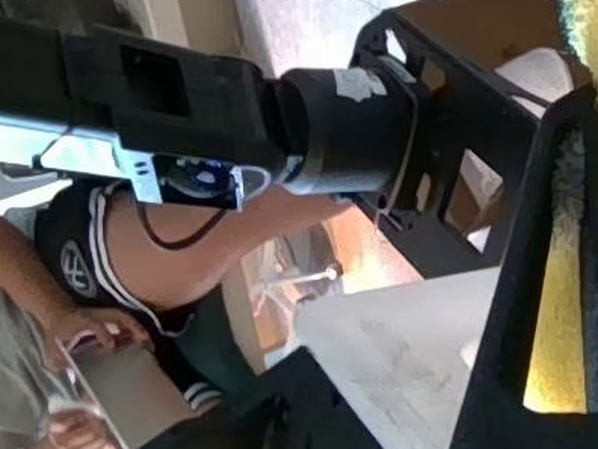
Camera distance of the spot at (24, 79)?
54.2 cm from the camera.

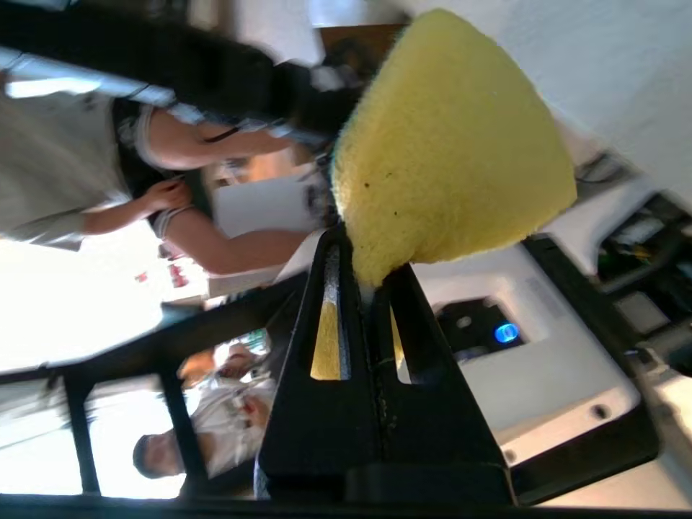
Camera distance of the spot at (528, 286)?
40.4 cm from the camera.

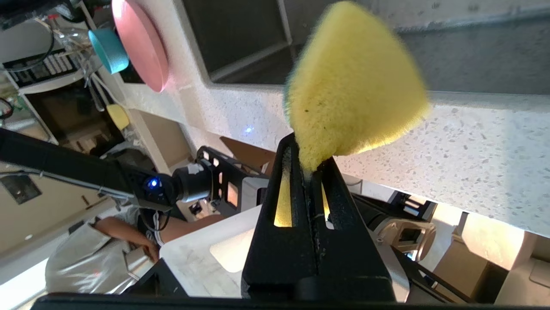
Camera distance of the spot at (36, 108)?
114.7 cm from the camera.

